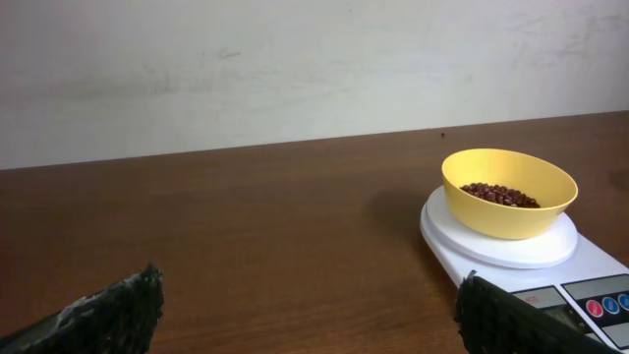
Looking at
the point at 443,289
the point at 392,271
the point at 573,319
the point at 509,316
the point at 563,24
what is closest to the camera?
the point at 509,316

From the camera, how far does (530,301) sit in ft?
0.867

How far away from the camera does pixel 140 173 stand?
538 mm

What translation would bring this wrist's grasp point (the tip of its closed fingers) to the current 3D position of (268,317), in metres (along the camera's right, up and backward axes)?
(-0.041, -0.092, -0.191)

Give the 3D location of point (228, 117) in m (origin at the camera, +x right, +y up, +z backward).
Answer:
(-0.160, 0.111, -0.588)

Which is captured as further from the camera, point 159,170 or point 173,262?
point 159,170

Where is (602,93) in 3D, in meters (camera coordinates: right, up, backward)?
(0.618, 0.180, -0.678)

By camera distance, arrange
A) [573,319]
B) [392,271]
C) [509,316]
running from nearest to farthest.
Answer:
[509,316] < [573,319] < [392,271]

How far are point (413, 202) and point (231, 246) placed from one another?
0.243 meters

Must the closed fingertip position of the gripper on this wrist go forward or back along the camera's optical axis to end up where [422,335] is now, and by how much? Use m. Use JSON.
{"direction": "forward", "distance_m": 0.169}

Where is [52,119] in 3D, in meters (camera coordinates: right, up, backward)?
(-0.453, 0.100, -0.544)

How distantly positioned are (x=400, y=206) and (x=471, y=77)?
1.172ft

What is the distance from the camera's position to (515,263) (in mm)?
285

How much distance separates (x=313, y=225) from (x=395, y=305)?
143 millimetres

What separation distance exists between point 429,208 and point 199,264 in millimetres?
263

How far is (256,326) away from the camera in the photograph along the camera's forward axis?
0.278m

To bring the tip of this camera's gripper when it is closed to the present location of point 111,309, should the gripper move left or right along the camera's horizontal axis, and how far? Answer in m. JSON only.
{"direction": "left", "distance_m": 0.046}

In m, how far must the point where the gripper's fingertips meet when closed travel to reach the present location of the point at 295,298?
0.223

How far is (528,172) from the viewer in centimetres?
35.1

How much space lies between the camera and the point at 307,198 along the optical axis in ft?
1.490

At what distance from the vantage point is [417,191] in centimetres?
45.5

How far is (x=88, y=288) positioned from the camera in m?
0.323

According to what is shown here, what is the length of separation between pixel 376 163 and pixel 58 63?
0.539 meters

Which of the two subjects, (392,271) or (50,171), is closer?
(392,271)

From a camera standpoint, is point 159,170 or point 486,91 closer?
point 159,170

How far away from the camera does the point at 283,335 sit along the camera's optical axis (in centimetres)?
27.0

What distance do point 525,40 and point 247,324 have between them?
26.66 inches
